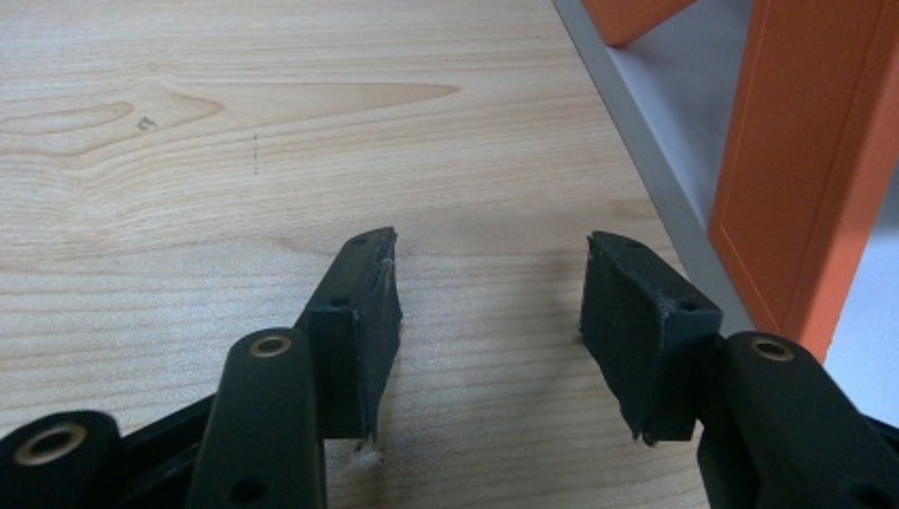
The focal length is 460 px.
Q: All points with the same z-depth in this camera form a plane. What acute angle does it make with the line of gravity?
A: Approx. 60 deg
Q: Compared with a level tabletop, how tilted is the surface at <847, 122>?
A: Approx. 89 deg
